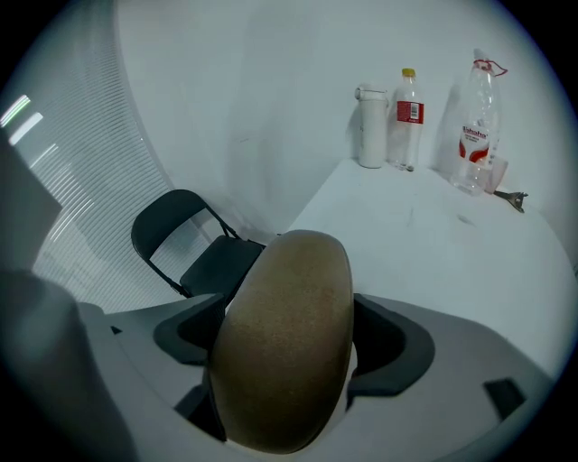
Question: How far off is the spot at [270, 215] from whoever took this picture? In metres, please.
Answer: Approximately 0.811 m.

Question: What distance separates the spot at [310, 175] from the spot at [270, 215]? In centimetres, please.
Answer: They're about 38.3 cm apart.

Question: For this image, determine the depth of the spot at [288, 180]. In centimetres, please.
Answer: 57.0 cm.

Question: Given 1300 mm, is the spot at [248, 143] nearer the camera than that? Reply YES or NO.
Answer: YES

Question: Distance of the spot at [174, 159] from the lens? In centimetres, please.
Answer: Around 58.3 cm.

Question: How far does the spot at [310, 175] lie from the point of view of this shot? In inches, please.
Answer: 19.8 in from the camera.

